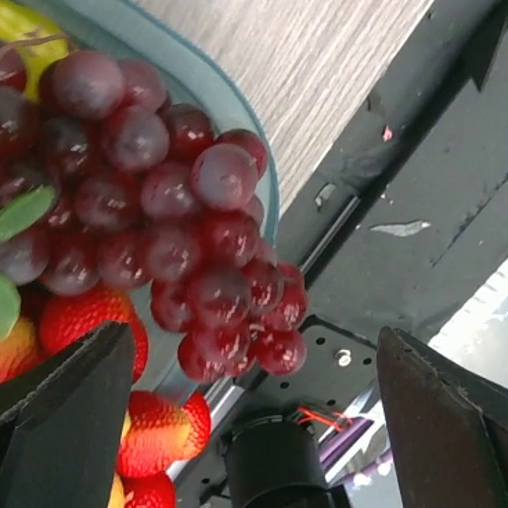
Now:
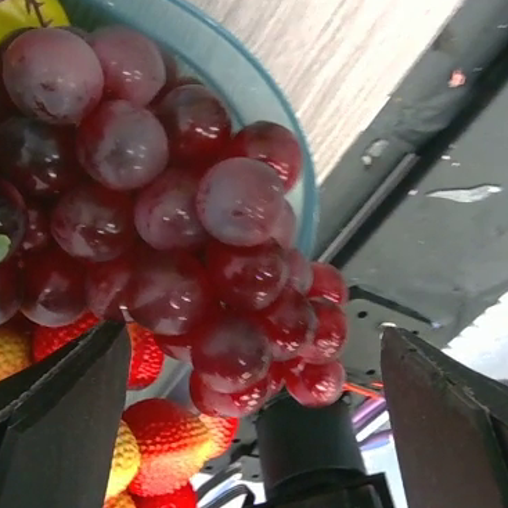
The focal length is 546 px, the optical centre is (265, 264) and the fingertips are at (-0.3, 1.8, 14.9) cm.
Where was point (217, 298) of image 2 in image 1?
[206, 256]
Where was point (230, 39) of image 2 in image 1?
[218, 71]
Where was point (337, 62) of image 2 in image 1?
[291, 114]
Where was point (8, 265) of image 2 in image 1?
[40, 232]
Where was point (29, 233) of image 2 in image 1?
[58, 209]
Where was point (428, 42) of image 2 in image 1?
[360, 100]
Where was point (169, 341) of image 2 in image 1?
[169, 291]
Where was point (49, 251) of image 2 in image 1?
[70, 229]
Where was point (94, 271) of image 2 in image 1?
[106, 242]
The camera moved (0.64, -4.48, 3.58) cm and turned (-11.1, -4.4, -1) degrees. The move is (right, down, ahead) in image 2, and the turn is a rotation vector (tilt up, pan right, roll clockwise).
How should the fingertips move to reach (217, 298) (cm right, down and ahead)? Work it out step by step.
Same point in image 1: (206, 256)
Lens distortion: small
With the camera's turn undone = (206, 256) rotated by (11.1, 4.4, 1) degrees = (249, 148)
Disparity in y = 148 − 298 = -150 px
Pixels from centre = 148 − 264 = -116 px
Depth = (focal length × move down − pixels from centre × move ahead) / disparity = (546 × (-4.48) − (-116) × 3.58) / (-150) = (-2446.08 − (-415.28)) / (-150) = -2030.8 / (-150) = 13.5 cm
Right of the camera = (x − centre x) × depth / focal length = (217 − 265) × 13.5 / 546 = -1.2 cm
Down from the camera = (y − centre y) × depth / focal length = (298 − 264) × 13.5 / 546 = 0.8 cm
From the fingertips = (right, down, depth) − fingertips = (-1.2, 0.8, 13.5) − (-0.3, 1.8, 14.9) = (-0.9, -1.0, -1.4) cm
Between the fingers? maybe
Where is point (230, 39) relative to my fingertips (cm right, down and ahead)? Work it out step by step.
Same point in image 1: (218, 71)
Lens distortion: small
With the camera's turn undone = (218, 71) rotated by (11.1, 4.4, 1) degrees = (262, -58)
Disparity in y = -58 − 39 = -97 px
Pixels from centre = -58 − 264 = -322 px
Depth = (focal length × move down − pixels from centre × move ahead) / disparity = (546 × (-4.48) − (-322) × 3.58) / (-97) = (-2446.08 − (-1152.76)) / (-97) = -1293.32 / (-97) = 13.3 cm
Right of the camera = (x − centre x) × depth / focal length = (230 − 265) × 13.3 / 546 = -0.9 cm
Down from the camera = (y − centre y) × depth / focal length = (39 − 264) × 13.3 / 546 = -5.5 cm
From the fingertips = (right, down, depth) − fingertips = (-0.9, -5.5, 13.3) − (-0.3, 1.8, 14.9) = (-0.6, -7.3, -1.6) cm
Between the fingers? no
